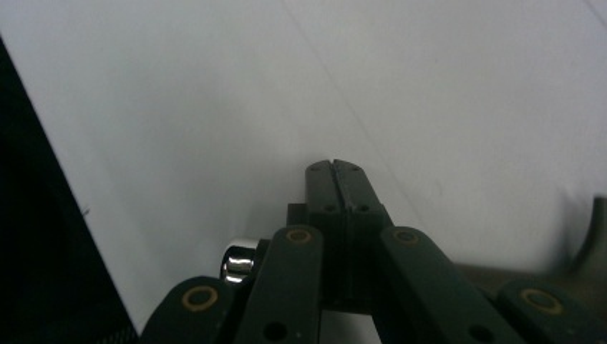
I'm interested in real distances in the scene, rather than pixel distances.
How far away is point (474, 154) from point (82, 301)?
0.15 m

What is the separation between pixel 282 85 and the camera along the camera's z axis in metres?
0.12

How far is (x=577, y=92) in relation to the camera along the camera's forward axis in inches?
4.26

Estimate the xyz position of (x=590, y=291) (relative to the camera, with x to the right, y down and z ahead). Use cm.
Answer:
(7.7, 3.2, 8.3)

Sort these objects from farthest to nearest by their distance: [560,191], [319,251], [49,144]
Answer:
[49,144], [560,191], [319,251]

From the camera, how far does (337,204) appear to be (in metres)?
0.08

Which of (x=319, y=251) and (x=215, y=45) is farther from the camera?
(x=215, y=45)

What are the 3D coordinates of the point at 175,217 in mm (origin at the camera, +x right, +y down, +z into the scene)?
(-48, 17, 117)

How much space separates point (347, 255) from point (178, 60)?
0.10 meters

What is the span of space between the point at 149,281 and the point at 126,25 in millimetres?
103

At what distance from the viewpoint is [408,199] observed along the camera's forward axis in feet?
0.36

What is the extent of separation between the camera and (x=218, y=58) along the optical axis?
0.399 ft

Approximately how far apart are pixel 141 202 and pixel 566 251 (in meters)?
0.15

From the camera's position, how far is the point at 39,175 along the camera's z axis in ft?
0.41

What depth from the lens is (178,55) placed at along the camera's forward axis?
123 millimetres

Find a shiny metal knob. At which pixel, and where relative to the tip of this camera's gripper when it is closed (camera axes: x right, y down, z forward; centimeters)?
(239, 260), offset (-2.6, 1.7, -2.8)

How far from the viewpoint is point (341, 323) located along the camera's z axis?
9.3cm

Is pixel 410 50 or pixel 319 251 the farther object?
pixel 410 50
